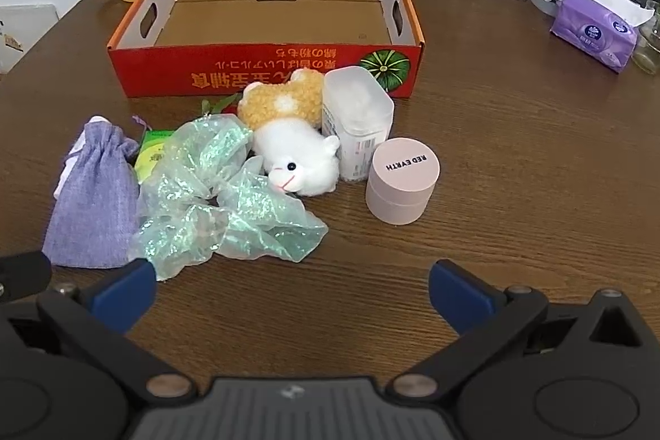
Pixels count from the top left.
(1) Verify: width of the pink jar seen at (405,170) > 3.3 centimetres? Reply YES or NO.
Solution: YES.
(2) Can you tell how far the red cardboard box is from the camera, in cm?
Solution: Maybe 54.8 centimetres.
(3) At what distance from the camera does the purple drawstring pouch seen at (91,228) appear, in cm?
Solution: Around 32.8 centimetres.
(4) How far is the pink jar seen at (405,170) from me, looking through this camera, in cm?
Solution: Depth: 32.2 centimetres.
